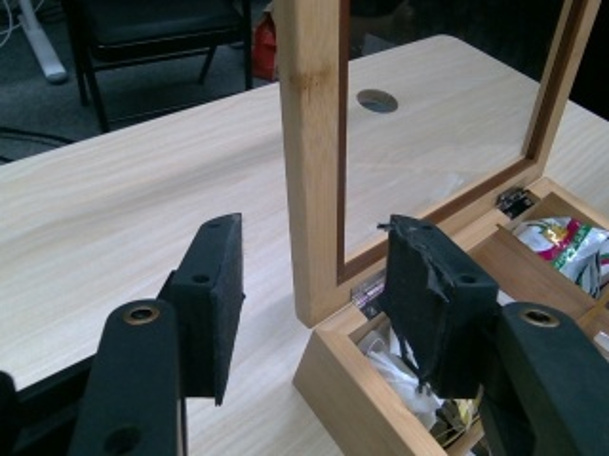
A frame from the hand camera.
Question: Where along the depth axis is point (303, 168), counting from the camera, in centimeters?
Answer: The camera is 16 cm from point (303, 168).

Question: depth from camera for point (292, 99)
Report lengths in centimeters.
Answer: 14 cm or so.

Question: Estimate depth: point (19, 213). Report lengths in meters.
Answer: It's roughly 0.31 m from the lens.

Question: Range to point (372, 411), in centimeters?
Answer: Point (372, 411) sits about 19 cm away.

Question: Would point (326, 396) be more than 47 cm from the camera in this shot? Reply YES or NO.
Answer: NO

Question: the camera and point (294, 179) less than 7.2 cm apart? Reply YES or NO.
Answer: NO

